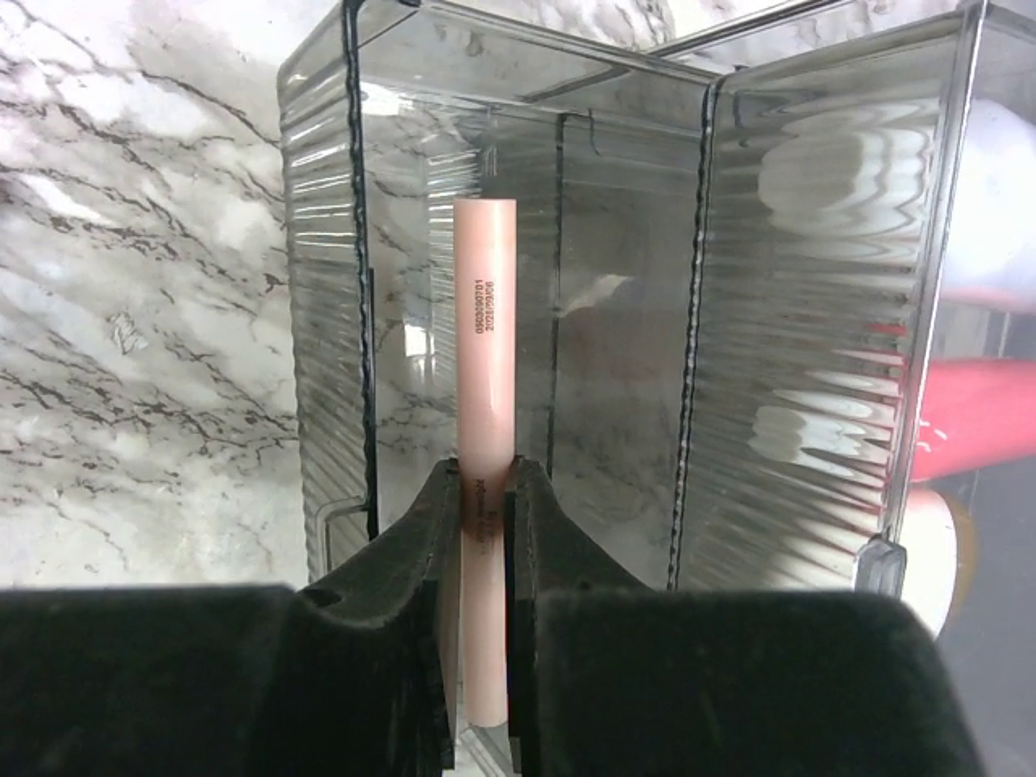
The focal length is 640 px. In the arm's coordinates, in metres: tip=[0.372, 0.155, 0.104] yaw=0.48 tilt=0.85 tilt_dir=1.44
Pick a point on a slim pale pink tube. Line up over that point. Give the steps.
Slim pale pink tube: pixel (486, 373)
Spot straight below the gripper: (367, 407)
Error right in the picture ≈ -0.007 m (measured in the arm's xy plane; from this camera angle, the point appears right of the landing spot)
Error up in the picture ≈ 0.026 m
Picture right, in the arm's axes = (cos(yaw), sin(yaw)) = (cos(0.48), sin(0.48)) = (0.887, 0.462)
Picture up, in the arm's axes = (-sin(yaw), cos(yaw)) = (-0.462, 0.887)
Move = error right * picture right + error up * picture up = -0.007 * (0.887, 0.462) + 0.026 * (-0.462, 0.887) = (-0.018, 0.020) m
Goal = tip + move = (0.372, 0.155) + (-0.018, 0.020) = (0.354, 0.175) m
Length of the move = sqrt((-0.018)^2 + 0.020^2) = 0.027 m
Lined up before the move (within 0.02 m)? 0.027 >= 0.02, so no
